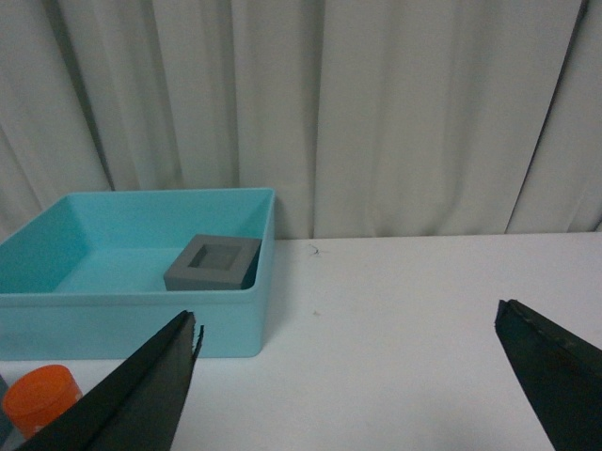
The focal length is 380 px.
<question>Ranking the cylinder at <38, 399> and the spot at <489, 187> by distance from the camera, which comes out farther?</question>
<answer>spot at <489, 187></answer>
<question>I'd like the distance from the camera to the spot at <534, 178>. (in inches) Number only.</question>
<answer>21.8</answer>
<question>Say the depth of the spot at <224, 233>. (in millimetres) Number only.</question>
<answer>585</answer>
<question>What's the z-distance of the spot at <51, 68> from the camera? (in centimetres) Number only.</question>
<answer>46.9</answer>
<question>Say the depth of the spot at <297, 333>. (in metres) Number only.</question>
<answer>0.444</answer>
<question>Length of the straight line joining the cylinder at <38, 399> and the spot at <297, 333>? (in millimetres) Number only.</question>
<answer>254</answer>
